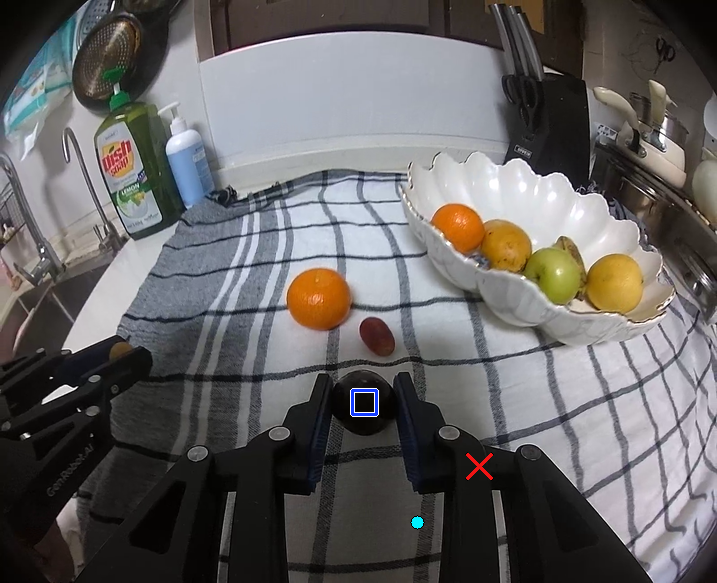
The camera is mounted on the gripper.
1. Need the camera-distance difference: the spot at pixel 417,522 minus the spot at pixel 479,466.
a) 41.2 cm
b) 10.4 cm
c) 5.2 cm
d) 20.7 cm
c)
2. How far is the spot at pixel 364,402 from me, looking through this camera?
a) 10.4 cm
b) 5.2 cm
a)
